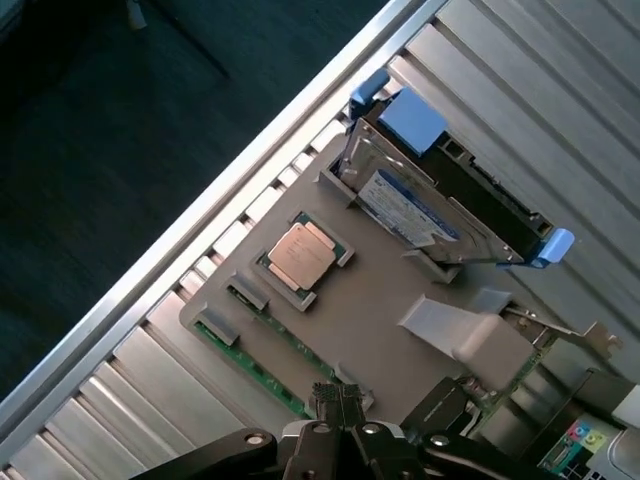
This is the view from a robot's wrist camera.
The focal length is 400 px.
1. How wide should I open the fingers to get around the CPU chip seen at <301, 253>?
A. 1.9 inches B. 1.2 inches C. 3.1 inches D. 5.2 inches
A
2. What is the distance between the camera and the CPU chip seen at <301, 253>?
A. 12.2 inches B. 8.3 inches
A
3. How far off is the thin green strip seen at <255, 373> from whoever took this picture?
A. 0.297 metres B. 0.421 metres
A
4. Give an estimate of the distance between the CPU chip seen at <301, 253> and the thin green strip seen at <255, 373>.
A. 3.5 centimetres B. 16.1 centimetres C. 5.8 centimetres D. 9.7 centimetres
D
